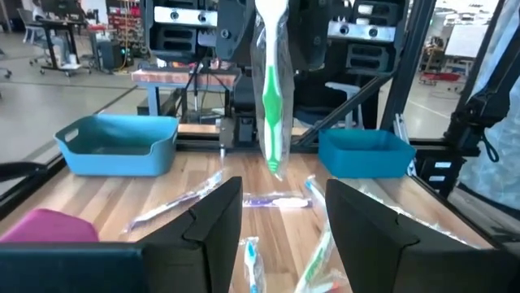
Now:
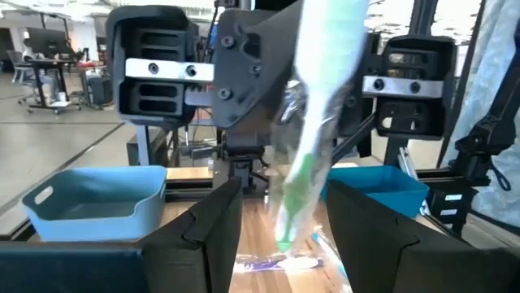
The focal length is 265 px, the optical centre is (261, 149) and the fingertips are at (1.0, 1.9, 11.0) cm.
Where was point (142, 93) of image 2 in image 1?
[166, 35]
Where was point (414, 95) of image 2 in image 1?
[372, 39]
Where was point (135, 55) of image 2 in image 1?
[161, 4]
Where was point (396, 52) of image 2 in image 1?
[364, 4]
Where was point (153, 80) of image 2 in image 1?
[174, 24]
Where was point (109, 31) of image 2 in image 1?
out of view
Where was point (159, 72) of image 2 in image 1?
[178, 19]
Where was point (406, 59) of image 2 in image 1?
[372, 10]
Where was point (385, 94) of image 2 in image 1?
[349, 37]
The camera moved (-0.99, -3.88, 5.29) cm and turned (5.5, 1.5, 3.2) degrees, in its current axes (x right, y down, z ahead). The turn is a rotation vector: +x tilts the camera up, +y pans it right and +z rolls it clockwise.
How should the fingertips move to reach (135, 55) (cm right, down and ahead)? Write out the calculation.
In image 1: (161, 4)
Lens distortion: too large to triangulate
Estimated depth ≈ 14.4 cm
Right of the camera ≈ -7.0 cm
Down from the camera ≈ -5.2 cm
Offset = (right, down, depth) - fingertips = (-7.0, -5.2, 14.4) - (1.0, 1.9, 11.0) = (-8.0, -7.1, 3.4) cm
Would the fingertips close on that exact spot? no
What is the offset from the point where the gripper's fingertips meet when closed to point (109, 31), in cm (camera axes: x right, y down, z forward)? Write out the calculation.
In image 1: out of view, so can't triangulate
Estimated depth ≈ 13.7 cm
Right of the camera ≈ -8.0 cm
Down from the camera ≈ -6.2 cm
Offset = (right, down, depth) - fingertips = (-8.0, -6.2, 13.7) - (1.0, 1.9, 11.0) = (-9.0, -8.1, 2.7) cm
Would the fingertips close on that exact spot? no
